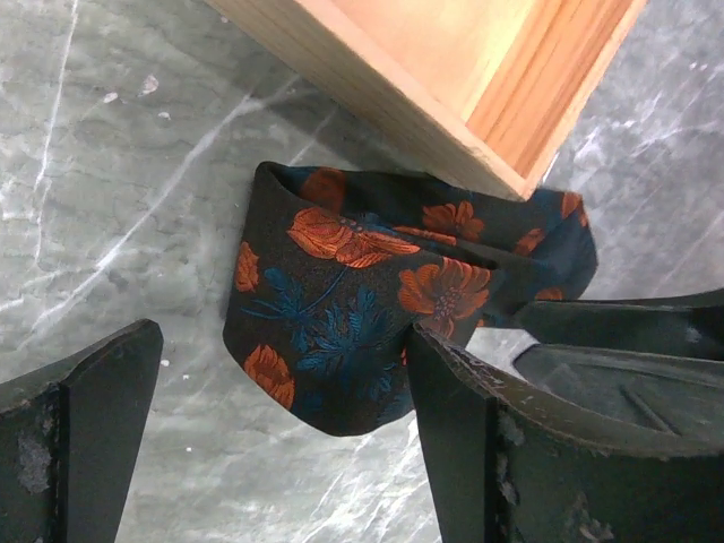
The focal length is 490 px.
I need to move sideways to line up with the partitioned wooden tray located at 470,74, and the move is 7.7 centimetres right.
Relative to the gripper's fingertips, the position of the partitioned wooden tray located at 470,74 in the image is higher.
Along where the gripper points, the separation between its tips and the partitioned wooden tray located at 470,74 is 11.6 centimetres.
